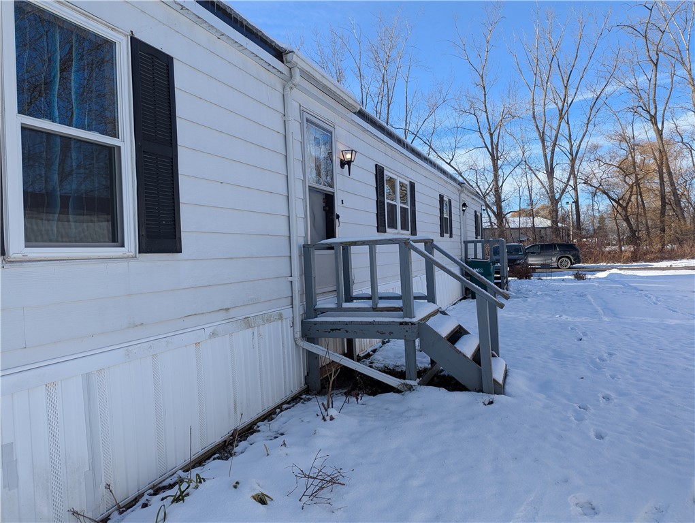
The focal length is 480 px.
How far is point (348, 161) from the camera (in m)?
6.046
